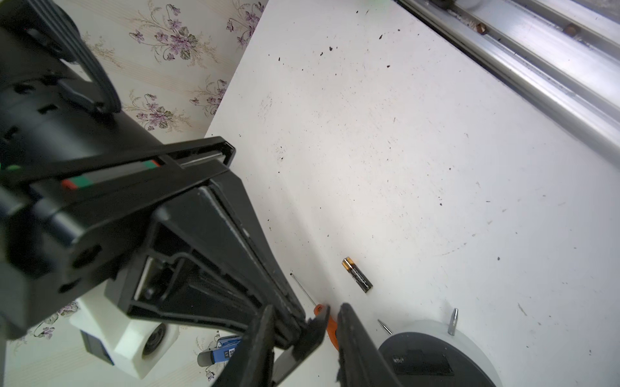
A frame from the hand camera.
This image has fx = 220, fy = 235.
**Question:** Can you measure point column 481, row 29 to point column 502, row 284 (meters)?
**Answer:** I get 0.247 meters.

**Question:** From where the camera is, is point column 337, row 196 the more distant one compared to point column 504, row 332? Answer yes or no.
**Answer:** Yes

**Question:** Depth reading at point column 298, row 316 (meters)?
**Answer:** Maybe 0.099 meters.

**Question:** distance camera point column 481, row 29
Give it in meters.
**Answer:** 0.230 meters from the camera.

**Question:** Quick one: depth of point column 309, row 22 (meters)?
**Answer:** I'd estimate 0.386 meters.

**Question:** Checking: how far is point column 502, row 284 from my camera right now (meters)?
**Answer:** Maybe 0.212 meters.

